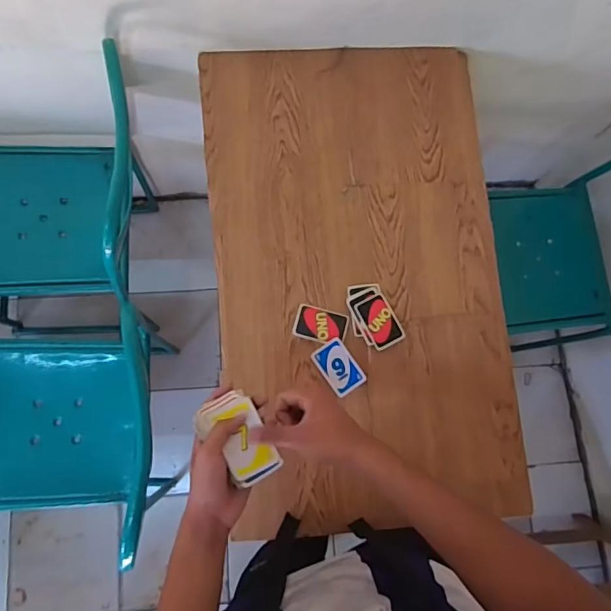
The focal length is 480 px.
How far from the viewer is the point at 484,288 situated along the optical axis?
800 mm

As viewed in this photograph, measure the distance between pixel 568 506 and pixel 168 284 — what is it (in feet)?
4.334

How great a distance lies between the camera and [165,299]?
1415 mm

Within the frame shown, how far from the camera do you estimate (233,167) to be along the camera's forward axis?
811 millimetres

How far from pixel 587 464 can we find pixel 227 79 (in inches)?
54.18

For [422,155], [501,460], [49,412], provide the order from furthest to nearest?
[49,412] → [422,155] → [501,460]

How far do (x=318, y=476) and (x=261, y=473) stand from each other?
0.232 m

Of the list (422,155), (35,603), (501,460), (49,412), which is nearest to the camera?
(501,460)

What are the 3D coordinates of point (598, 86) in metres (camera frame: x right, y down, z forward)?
(0.679, -0.507, 1.109)

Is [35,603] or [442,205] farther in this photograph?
[35,603]

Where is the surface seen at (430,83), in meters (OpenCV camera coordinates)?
(0.225, -0.400, 0.862)

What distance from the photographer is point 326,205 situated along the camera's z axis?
81.2 cm

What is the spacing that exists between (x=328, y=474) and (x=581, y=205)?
0.857 meters

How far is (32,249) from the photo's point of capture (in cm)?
103.4

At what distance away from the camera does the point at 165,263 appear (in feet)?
4.608

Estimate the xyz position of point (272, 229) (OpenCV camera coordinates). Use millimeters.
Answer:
(-55, -127, 800)

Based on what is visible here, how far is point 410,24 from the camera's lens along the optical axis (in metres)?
0.785

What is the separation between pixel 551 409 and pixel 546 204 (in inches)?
25.99

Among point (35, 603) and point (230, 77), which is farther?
point (35, 603)

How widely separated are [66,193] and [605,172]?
3.928ft

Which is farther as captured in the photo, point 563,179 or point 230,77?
point 563,179

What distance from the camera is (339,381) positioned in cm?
76.7

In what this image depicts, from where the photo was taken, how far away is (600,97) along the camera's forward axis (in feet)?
3.716
